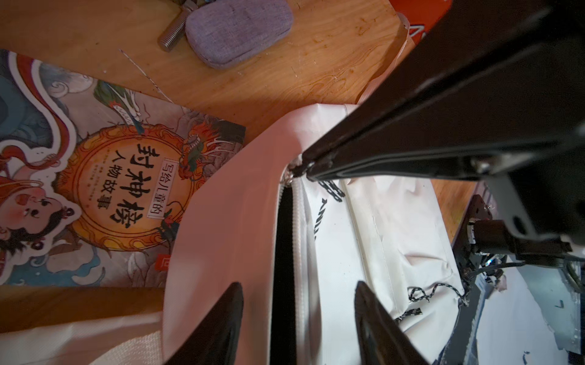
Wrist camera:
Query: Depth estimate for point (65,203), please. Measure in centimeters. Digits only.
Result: 17.2
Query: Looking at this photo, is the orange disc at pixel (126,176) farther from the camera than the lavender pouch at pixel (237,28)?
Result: No.
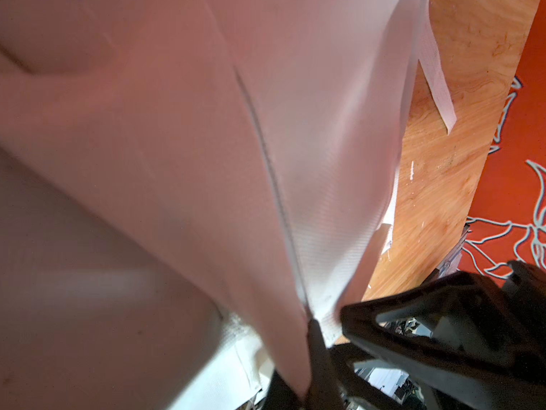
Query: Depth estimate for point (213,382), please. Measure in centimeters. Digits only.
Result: 14.2
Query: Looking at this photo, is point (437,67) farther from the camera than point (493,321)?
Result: Yes.
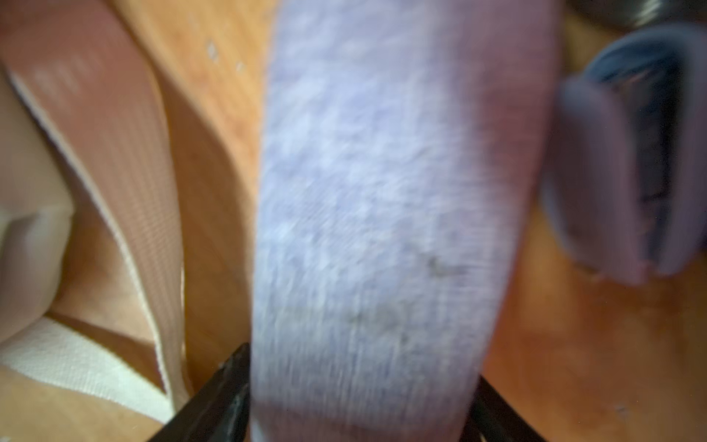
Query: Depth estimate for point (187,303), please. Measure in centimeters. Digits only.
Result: 9.3
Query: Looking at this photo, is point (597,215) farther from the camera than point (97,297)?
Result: No.
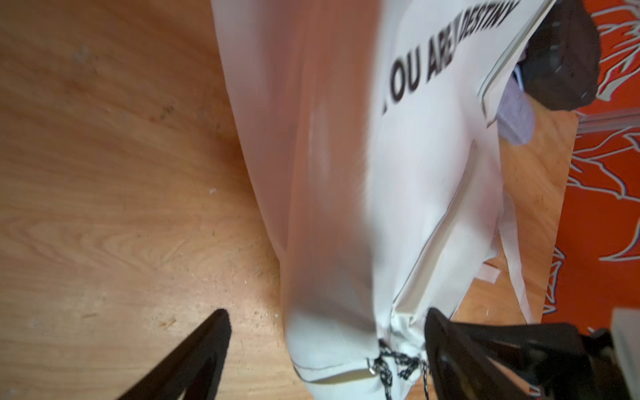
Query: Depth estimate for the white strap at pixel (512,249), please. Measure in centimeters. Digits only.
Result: 45.3
